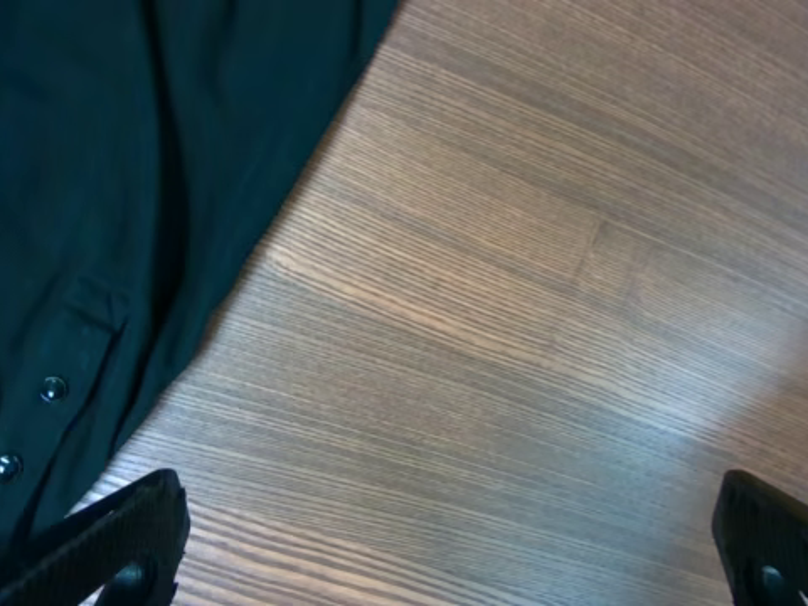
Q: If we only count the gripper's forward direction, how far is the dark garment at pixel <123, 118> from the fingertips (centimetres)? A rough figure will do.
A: 19
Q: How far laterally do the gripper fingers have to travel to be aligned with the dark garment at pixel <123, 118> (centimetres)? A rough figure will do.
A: left by 15
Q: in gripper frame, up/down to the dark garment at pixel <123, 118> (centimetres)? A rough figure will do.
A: up by 4
